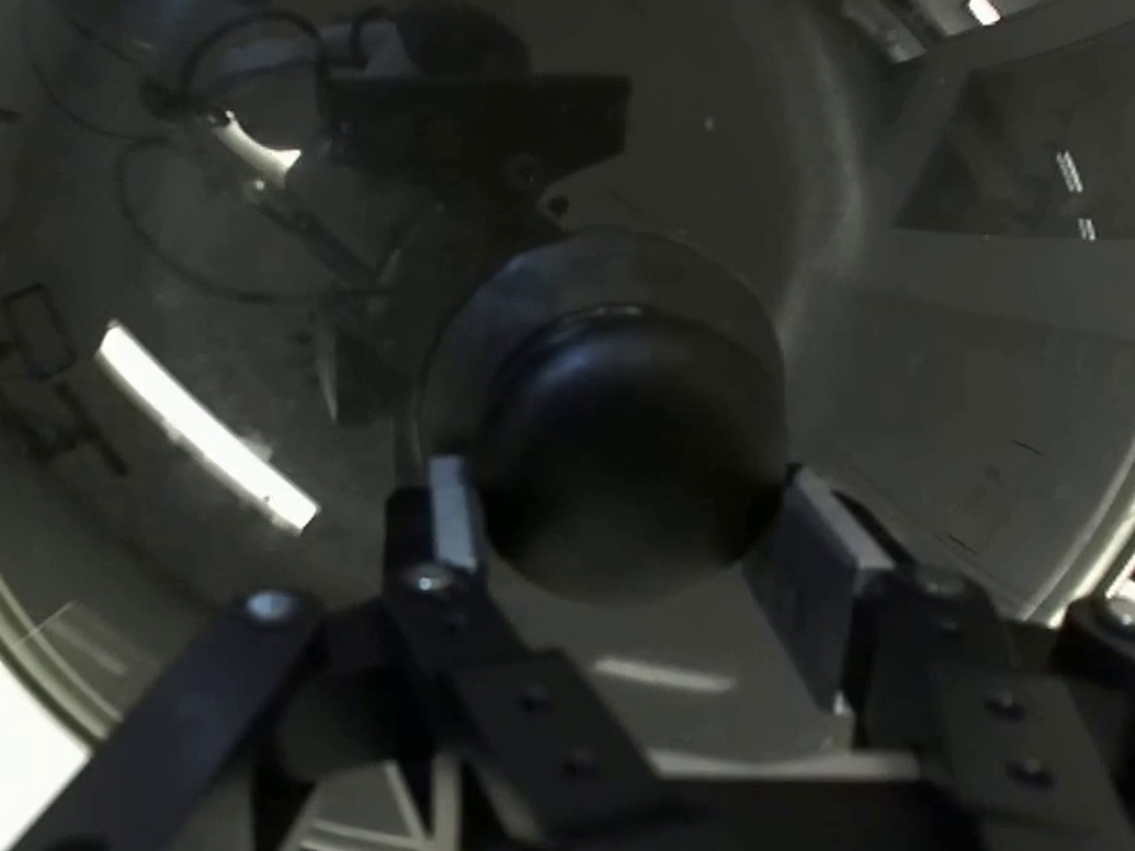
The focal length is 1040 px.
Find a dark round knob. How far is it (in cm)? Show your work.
Position in the image: (626, 436)
Edges: (478, 455), (785, 455)
Apparent span = 785 - 478 = 307 px
True span ≈ 4.5 cm
Distance = focal length * true span / apparent span = 1040 * 4.5 / 307 = 15.2 cm
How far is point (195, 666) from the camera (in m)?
0.109
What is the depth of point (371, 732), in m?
0.118
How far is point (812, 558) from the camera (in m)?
0.145
